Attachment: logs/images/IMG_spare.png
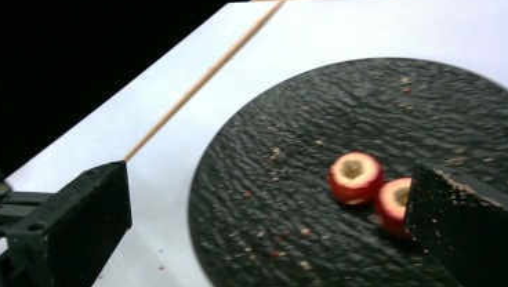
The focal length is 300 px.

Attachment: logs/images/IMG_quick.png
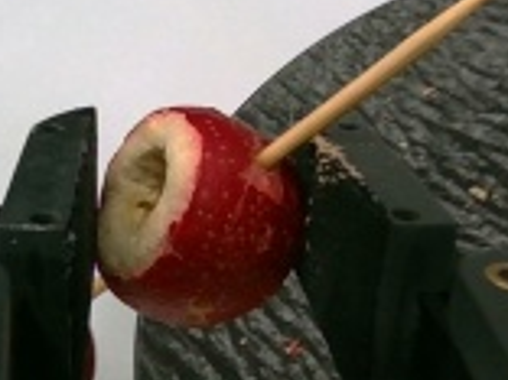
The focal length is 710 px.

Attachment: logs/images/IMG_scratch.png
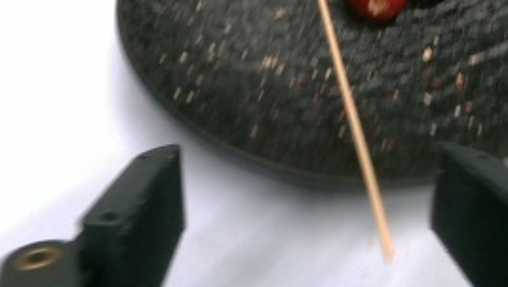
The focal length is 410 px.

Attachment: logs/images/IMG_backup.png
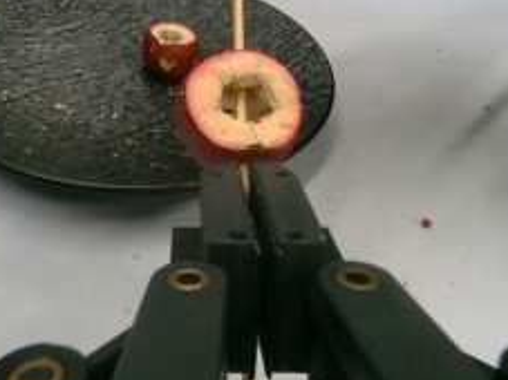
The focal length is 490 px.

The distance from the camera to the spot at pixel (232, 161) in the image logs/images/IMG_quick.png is 9.2 centimetres.
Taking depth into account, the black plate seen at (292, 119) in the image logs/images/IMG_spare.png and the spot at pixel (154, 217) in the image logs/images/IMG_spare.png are 14.4 centimetres apart.
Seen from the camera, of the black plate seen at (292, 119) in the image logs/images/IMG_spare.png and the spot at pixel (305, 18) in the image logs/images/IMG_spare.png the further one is the spot at pixel (305, 18) in the image logs/images/IMG_spare.png.
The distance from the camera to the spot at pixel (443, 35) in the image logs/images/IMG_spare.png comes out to 26.7 centimetres.
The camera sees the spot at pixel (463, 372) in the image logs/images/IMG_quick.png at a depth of 7.1 centimetres.
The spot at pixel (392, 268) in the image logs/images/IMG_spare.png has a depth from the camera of 14.5 centimetres.
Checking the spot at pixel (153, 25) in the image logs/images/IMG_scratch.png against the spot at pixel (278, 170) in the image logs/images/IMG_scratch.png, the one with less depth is the spot at pixel (278, 170) in the image logs/images/IMG_scratch.png.
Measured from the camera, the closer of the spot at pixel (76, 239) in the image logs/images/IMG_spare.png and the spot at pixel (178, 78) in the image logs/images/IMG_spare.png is the spot at pixel (76, 239) in the image logs/images/IMG_spare.png.
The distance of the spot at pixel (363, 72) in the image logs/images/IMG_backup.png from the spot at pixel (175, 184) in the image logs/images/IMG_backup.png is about 18.1 centimetres.
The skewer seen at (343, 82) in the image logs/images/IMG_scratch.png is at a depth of 18.2 centimetres.
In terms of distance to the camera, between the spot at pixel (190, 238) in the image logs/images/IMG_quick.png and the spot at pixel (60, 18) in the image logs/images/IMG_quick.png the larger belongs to the spot at pixel (60, 18) in the image logs/images/IMG_quick.png.
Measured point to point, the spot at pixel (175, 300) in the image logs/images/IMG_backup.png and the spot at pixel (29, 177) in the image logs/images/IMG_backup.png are 12.9 centimetres apart.
